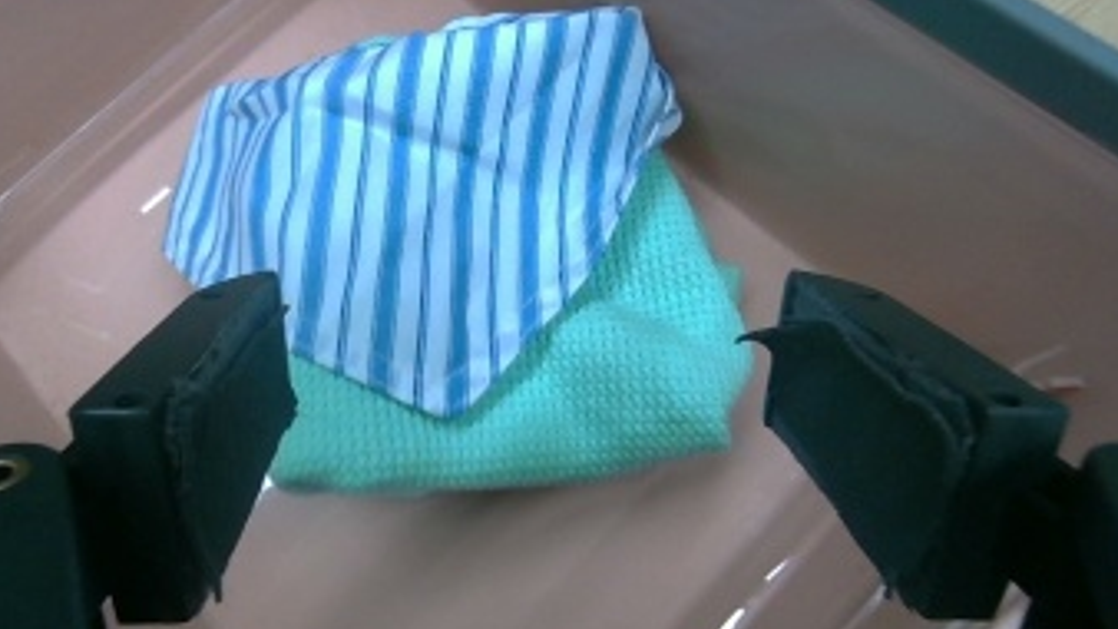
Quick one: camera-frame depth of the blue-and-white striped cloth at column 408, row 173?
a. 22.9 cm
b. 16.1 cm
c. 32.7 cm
b.

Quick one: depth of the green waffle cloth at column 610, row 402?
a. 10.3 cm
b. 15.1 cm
b.

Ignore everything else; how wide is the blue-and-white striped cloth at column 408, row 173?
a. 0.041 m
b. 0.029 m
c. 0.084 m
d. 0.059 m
c.

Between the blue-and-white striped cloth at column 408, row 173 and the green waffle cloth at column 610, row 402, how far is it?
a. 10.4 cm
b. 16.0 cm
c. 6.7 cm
c.

